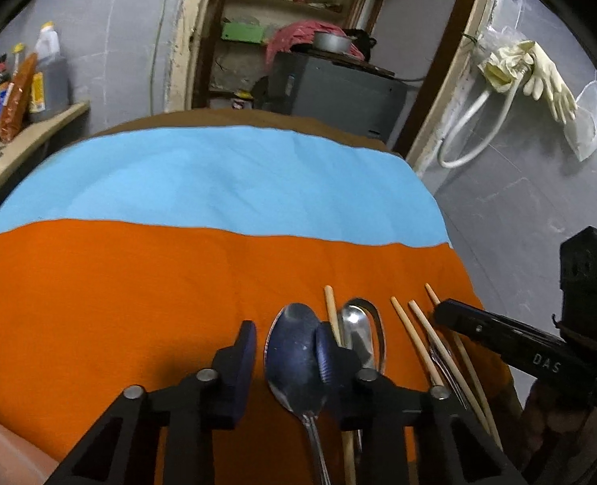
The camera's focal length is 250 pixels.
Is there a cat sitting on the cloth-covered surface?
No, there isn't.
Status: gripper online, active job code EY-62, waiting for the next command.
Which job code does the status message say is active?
The active job code is EY-62.
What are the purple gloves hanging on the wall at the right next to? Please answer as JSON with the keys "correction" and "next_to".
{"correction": "the gloves are cream-coloured, not purple", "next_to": "a looped white hose"}
Which would the camera see as farther away: the blue cloth located at (x=218, y=180) or the grey cabinet located at (x=330, y=92)?
The grey cabinet.
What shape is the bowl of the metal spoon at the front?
It is oval.
